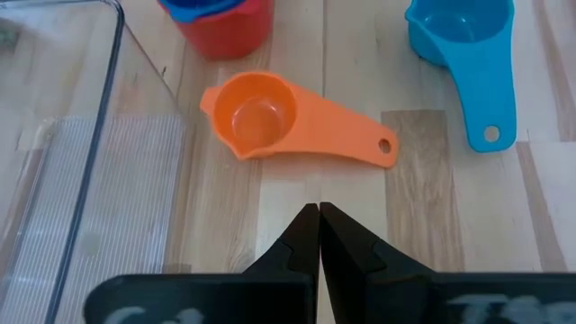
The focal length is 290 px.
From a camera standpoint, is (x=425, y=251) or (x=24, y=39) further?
(x=24, y=39)

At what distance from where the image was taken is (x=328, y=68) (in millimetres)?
231

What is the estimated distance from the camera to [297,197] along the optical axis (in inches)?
7.94

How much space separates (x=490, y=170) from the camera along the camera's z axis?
0.19 m

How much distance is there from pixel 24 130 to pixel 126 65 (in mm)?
100

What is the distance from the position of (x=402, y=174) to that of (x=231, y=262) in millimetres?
129

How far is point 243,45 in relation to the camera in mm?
225

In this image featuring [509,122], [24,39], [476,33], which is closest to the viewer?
[509,122]

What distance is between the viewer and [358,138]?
19.3cm

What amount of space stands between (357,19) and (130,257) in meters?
0.26

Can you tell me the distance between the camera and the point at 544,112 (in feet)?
0.66

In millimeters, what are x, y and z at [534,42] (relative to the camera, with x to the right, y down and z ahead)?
(184, -93, 219)

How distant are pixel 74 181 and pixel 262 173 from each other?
149 millimetres

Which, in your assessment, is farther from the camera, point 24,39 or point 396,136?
point 24,39

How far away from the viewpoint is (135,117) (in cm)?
23.7

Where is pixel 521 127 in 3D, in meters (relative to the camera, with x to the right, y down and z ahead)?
(0.159, -0.026, 0.199)

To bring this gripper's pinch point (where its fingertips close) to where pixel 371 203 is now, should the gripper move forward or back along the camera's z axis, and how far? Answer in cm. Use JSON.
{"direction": "forward", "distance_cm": 8.5}

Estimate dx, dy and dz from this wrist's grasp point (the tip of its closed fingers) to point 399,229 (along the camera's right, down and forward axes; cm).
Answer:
(6.0, 2.3, 7.8)

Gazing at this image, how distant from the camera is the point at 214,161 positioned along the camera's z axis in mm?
217

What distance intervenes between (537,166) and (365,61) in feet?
0.45

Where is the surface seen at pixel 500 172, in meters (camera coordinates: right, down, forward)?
(0.139, 0.005, 0.192)

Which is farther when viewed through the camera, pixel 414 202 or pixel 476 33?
pixel 476 33

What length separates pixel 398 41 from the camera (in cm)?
23.2

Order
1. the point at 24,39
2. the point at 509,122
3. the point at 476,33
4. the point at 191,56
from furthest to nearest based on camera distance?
the point at 24,39, the point at 191,56, the point at 476,33, the point at 509,122

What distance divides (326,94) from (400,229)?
0.11 meters

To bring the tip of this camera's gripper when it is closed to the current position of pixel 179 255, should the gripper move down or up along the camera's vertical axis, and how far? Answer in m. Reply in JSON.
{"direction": "down", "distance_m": 0.042}

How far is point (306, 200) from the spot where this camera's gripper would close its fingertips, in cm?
9.1
